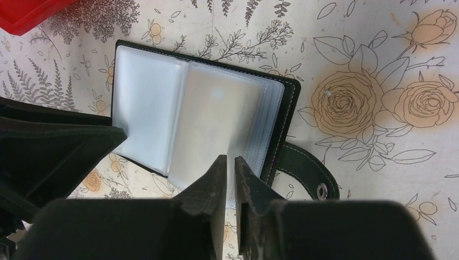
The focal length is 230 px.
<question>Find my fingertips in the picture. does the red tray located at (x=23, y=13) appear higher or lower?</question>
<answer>higher</answer>
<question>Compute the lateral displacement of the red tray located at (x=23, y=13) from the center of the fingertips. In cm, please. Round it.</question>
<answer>left: 18 cm</answer>
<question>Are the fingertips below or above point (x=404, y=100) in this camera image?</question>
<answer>below</answer>
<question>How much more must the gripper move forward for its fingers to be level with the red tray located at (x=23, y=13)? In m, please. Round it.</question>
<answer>0.12 m</answer>
